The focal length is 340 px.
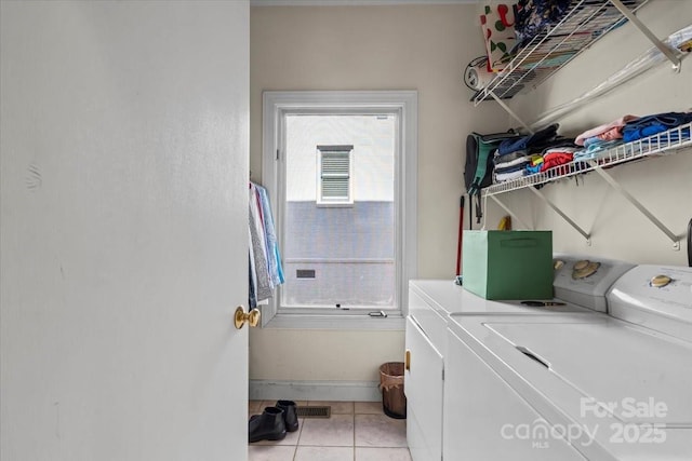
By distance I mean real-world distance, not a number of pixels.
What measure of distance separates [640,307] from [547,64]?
4.46 ft

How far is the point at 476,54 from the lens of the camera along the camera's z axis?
244 centimetres

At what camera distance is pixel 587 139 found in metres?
1.20

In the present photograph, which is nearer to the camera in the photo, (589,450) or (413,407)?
(589,450)

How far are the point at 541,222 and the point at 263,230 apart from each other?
1682mm

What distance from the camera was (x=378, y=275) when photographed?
102 inches

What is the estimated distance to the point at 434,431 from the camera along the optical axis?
4.34 feet

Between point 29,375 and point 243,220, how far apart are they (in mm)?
696

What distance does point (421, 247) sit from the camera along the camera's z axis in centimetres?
247

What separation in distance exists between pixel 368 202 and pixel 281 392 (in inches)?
60.2

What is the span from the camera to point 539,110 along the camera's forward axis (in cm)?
204

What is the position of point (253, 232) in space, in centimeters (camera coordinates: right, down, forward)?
(-54, 1, 198)

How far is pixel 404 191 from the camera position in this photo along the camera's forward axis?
2.50 m

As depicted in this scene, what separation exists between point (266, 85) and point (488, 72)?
154 cm

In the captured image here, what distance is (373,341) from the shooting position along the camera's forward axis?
2.47 metres

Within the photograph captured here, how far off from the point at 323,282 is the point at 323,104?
1335 mm

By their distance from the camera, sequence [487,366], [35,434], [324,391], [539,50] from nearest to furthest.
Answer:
1. [35,434]
2. [487,366]
3. [539,50]
4. [324,391]

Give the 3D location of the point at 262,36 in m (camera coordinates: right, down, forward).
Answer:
(-0.61, -1.42, 2.49)

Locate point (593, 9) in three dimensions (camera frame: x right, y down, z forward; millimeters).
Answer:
(944, -847, 1299)

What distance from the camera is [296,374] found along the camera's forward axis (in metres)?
2.46

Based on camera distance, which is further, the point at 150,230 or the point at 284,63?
the point at 284,63

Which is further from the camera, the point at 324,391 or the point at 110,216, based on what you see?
the point at 324,391

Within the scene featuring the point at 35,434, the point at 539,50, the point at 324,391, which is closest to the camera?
the point at 35,434
